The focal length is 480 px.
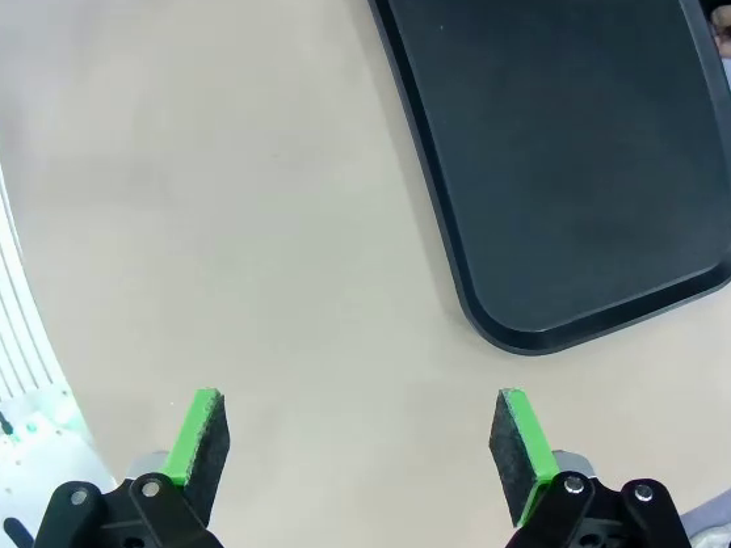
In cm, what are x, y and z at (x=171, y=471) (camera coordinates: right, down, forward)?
(-4.4, 4.4, 9.4)

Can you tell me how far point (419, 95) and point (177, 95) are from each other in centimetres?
16.9

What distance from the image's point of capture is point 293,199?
318 mm

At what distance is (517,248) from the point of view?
318mm

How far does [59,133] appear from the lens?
0.31 metres

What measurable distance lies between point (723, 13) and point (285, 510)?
58.6 cm

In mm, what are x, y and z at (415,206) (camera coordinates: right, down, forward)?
(33, -46, 317)

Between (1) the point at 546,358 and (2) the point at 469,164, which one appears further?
(1) the point at 546,358

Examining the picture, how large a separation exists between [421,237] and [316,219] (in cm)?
7.2

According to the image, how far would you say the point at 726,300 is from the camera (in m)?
0.33

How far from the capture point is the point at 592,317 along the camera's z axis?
0.32 meters

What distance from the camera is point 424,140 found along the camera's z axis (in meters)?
0.30

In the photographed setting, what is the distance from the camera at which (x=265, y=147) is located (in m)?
0.31

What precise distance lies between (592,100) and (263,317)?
0.28 metres

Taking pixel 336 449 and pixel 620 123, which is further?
pixel 336 449

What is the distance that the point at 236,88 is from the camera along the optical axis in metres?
0.30

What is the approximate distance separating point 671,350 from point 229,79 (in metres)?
0.40

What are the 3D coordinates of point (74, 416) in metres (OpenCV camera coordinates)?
(-0.358, 0.173, 0.490)

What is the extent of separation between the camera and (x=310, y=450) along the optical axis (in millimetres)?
350

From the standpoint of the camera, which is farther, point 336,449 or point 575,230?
point 336,449

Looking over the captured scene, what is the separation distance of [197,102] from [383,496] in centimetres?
33.3
